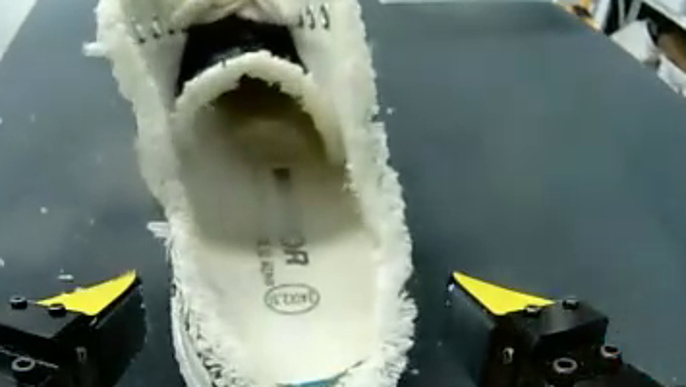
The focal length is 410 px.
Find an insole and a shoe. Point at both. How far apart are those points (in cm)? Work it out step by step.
Insole: pixel (286, 250), depth ≈ 14.2 cm
Shoe: pixel (244, 72), depth ≈ 13.5 cm
Gap in the image plane ≈ 6.3 cm
Depth gap = 14.2 - 13.5 = 0.7 cm
Distance = √(gap in the image plane² + depth gap²) = √(6.3² + 0.7²) = 6.3 cm
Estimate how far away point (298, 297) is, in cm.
12.6
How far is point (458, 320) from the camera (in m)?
0.091
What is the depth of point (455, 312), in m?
0.094
